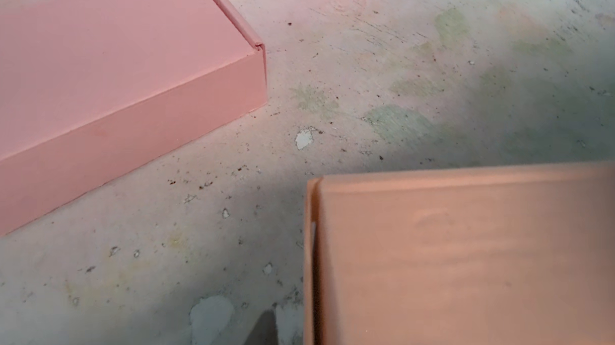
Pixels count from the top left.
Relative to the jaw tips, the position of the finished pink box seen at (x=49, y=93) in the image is higher.
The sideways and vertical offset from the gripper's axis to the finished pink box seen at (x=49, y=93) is 133 mm to the left and 29 mm up.
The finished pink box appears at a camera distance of 162 mm.
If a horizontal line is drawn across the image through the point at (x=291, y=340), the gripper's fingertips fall above it.
